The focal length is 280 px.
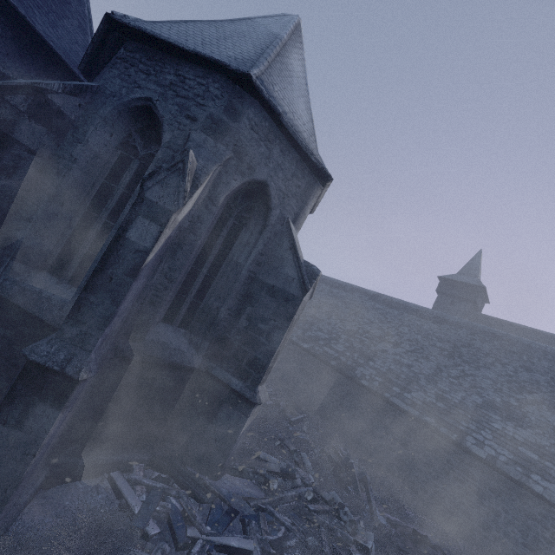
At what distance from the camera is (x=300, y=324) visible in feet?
62.6

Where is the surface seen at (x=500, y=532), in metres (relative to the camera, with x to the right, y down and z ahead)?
(7.31, 8.33, 9.09)

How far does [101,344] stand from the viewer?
3.92 meters

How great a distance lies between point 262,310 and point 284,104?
4555mm

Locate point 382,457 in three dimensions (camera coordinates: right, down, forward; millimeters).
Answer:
(4559, 7786, 12008)

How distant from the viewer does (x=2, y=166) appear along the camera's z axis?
14.7 ft

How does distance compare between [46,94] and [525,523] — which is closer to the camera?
[46,94]

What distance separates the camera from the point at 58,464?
447cm

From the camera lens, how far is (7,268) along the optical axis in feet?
15.5

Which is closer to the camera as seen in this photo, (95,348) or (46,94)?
(95,348)

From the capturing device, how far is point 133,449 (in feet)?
18.1

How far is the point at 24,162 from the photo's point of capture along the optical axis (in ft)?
15.4

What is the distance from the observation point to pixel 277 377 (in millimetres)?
17250

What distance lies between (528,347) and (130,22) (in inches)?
825

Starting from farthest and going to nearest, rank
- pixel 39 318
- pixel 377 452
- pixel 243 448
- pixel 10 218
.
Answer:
pixel 377 452 → pixel 243 448 → pixel 10 218 → pixel 39 318

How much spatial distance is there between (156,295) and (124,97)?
3630mm

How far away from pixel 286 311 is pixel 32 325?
4.40 metres

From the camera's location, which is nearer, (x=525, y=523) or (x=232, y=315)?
(x=232, y=315)

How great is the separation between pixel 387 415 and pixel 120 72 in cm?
1475

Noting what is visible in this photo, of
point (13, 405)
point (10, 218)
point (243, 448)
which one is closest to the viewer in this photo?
point (13, 405)

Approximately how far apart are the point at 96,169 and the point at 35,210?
123 cm

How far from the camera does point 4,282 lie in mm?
4645

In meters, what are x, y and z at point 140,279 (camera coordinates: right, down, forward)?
(-2.04, 0.03, 4.14)
